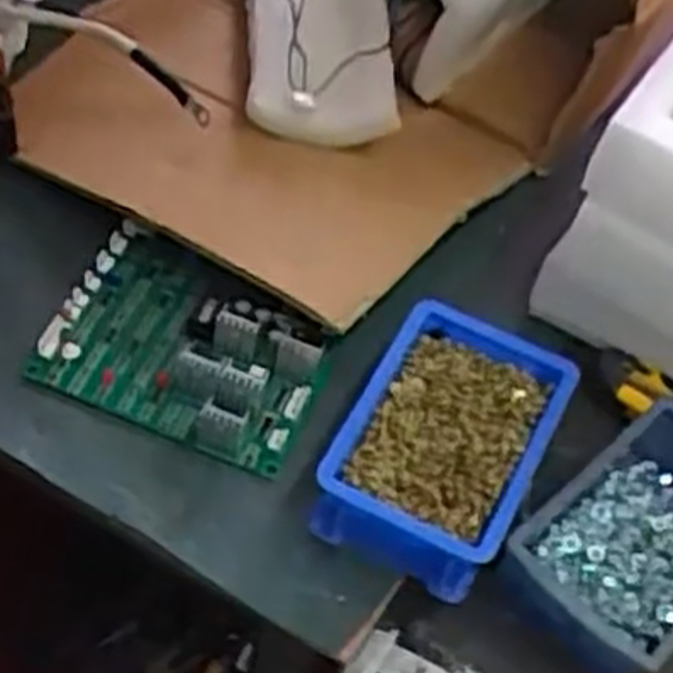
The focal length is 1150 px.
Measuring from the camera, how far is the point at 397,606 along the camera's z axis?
598 mm

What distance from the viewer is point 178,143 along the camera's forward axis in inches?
29.71

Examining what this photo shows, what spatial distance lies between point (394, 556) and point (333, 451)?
65 millimetres

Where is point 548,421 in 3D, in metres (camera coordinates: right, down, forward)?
(0.115, 0.047, 0.640)

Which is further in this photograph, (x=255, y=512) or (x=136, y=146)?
(x=136, y=146)

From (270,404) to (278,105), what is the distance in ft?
0.664

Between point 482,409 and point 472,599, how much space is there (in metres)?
0.106

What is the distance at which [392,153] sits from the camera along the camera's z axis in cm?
78.2

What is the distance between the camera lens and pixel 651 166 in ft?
2.012

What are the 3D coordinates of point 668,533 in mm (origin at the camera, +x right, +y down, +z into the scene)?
(183, 110, 647)

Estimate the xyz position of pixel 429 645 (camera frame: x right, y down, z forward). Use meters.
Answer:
(0.049, 0.160, 0.589)

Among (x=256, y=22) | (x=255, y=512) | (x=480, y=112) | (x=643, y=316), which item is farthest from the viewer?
(x=480, y=112)

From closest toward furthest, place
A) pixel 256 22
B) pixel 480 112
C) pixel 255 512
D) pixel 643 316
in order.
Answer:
pixel 255 512
pixel 643 316
pixel 256 22
pixel 480 112

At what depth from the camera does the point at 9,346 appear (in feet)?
2.149

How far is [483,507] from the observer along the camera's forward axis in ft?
1.981

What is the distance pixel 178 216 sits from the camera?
75.7 centimetres

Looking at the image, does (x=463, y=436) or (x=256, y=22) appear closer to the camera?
(x=463, y=436)

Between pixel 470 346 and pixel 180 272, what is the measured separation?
0.589ft

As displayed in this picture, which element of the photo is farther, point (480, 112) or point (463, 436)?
point (480, 112)

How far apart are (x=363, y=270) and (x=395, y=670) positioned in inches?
10.52

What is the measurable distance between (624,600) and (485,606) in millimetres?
71

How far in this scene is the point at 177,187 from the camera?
75.0 cm

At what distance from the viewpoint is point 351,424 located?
0.618 metres
